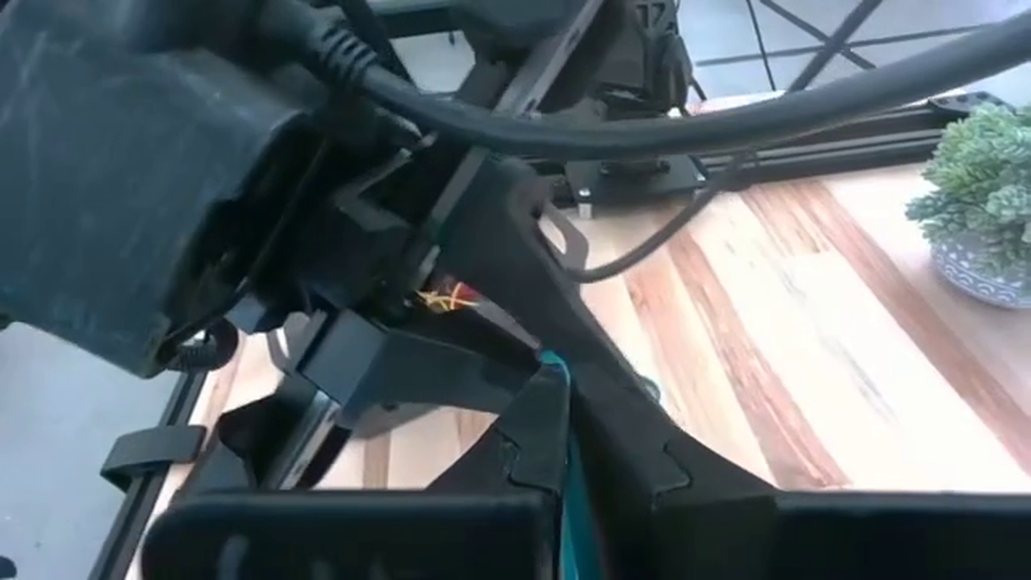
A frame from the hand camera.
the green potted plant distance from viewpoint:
0.32 m.
